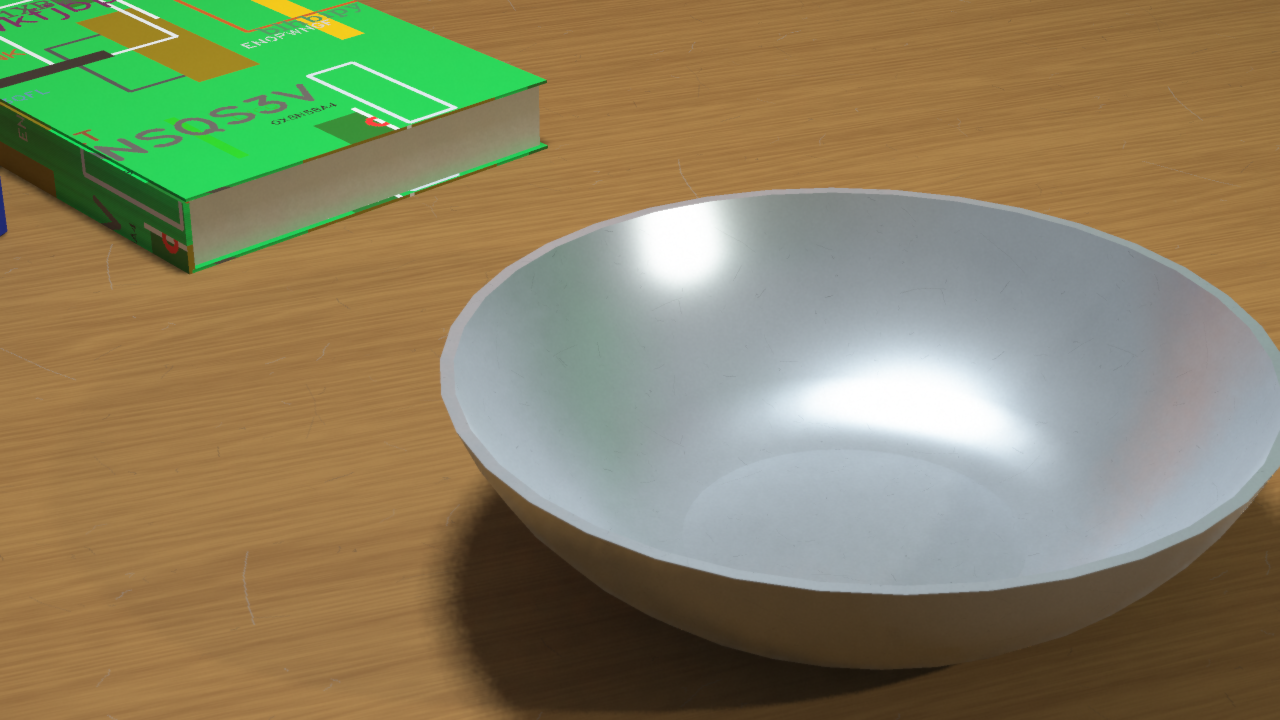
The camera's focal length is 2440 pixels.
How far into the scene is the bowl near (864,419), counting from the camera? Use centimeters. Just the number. 59.1
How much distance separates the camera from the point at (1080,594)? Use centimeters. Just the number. 45.9
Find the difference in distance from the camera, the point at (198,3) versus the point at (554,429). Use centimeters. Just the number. 24.6
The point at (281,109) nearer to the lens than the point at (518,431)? no
